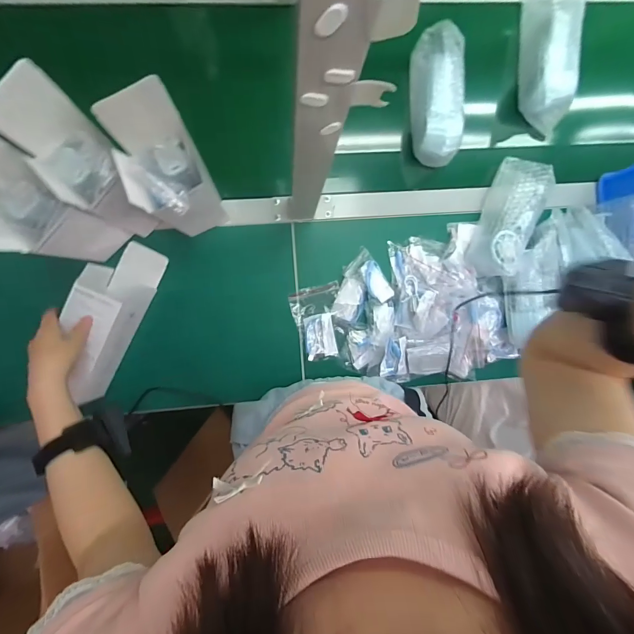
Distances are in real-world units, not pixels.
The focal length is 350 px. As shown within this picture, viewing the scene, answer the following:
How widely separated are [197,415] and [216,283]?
1.17 meters

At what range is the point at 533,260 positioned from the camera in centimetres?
55.2

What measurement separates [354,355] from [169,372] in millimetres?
329

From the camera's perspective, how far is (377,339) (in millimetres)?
578

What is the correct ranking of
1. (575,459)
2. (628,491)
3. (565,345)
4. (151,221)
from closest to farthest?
(628,491) → (575,459) → (565,345) → (151,221)

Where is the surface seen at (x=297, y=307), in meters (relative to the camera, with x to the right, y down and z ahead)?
(-0.033, -0.015, 0.587)

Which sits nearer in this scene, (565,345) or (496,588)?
(496,588)

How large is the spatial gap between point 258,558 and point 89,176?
440 mm

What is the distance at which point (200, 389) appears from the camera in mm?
651

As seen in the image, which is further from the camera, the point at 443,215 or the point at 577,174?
the point at 577,174

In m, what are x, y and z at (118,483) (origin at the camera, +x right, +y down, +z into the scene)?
(-0.225, 0.189, 0.396)

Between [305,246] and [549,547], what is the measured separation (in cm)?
57.7

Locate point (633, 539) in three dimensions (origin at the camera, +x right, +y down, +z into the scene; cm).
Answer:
(16.1, 11.3, 17.7)

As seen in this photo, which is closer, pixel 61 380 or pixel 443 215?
pixel 61 380

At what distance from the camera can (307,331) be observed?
1.921 feet

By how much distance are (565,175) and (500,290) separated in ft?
1.89

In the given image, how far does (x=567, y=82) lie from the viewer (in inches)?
21.07

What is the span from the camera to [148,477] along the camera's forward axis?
147.2 cm

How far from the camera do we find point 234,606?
0.16m

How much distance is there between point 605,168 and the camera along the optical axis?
800 millimetres

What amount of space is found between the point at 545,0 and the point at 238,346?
769mm

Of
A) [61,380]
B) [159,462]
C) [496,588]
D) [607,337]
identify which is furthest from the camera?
[159,462]

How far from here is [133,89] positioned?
1.084 feet
